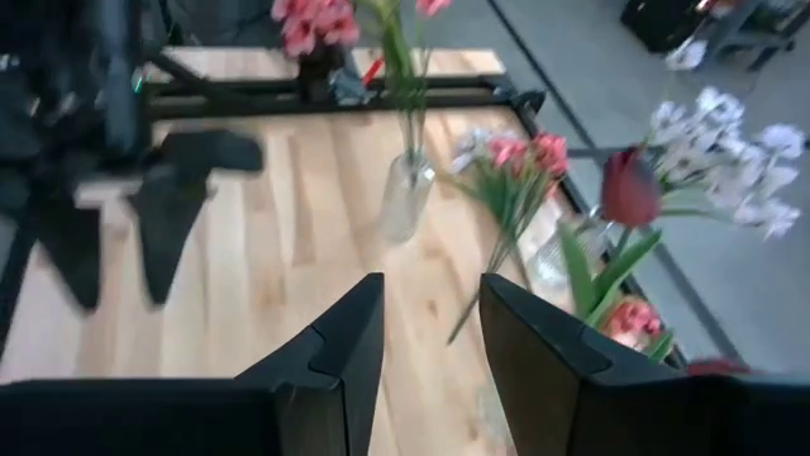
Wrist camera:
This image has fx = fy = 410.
Pulled directly away from the camera, would the vase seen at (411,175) lead the way ahead of the bloom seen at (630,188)?
yes

To keep a tool well away from the bloom, on which side of the vase should it wait, left or right in the image?
left

The gripper is over the vase and must go to the bloom. Which way across the image should it move, left or right?
right

